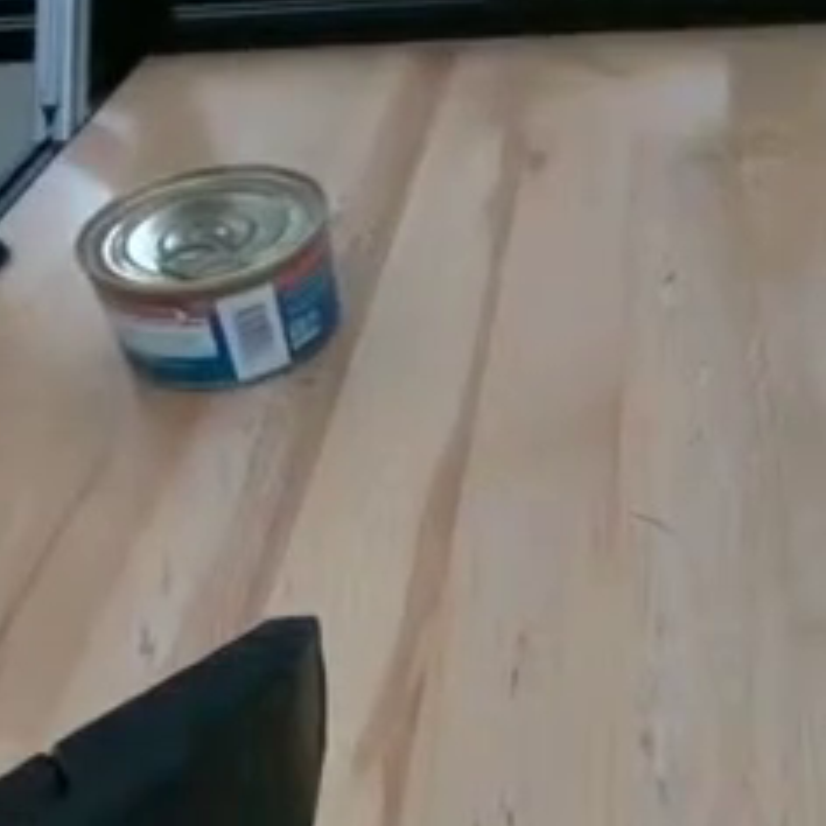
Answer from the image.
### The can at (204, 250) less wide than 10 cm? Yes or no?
Yes

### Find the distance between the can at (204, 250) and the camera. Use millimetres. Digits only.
375

